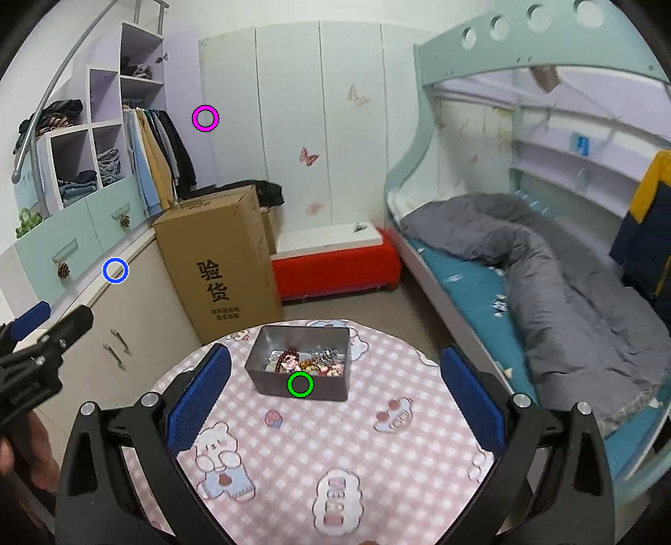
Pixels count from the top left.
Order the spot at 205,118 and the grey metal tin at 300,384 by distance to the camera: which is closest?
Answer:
The grey metal tin at 300,384.
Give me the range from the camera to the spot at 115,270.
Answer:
695 mm.
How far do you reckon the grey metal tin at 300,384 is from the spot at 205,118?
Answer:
1611 mm.
